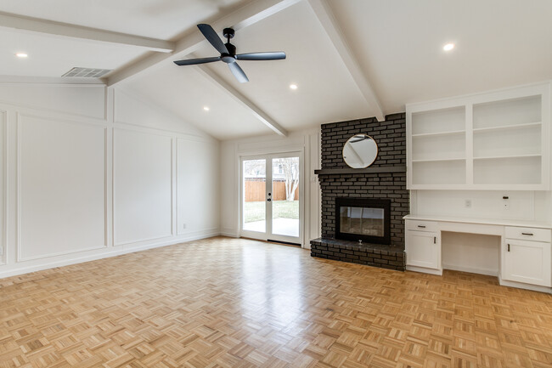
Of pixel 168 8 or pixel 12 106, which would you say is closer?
pixel 168 8

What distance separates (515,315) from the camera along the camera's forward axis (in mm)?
2689

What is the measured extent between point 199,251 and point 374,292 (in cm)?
331

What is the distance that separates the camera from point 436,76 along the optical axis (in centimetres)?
350

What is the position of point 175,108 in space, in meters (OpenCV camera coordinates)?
(-2.07, -1.56, 5.66)

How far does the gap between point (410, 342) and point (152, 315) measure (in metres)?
2.34

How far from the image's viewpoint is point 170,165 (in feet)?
19.3

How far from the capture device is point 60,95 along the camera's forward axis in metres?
4.30

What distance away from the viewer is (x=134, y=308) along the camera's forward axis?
9.31 ft

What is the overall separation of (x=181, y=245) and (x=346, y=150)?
390 cm

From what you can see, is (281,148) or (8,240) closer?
(8,240)

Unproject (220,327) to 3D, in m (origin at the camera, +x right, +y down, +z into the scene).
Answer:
(-0.50, 1.28, 2.45)

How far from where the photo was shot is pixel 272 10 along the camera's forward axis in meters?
2.64

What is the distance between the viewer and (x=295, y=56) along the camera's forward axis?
137 inches

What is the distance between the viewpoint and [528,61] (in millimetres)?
3080

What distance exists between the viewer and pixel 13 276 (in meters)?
3.81

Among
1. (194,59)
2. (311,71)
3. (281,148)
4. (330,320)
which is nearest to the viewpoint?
(330,320)

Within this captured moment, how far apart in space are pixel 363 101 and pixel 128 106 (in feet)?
13.8

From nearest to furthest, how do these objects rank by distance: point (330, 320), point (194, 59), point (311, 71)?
point (330, 320) < point (194, 59) < point (311, 71)

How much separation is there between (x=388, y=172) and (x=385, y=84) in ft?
4.41

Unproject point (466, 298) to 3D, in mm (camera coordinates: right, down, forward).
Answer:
(2136, 1284, 3082)

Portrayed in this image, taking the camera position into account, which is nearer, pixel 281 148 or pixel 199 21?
pixel 199 21

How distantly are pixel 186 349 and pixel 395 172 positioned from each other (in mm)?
3779
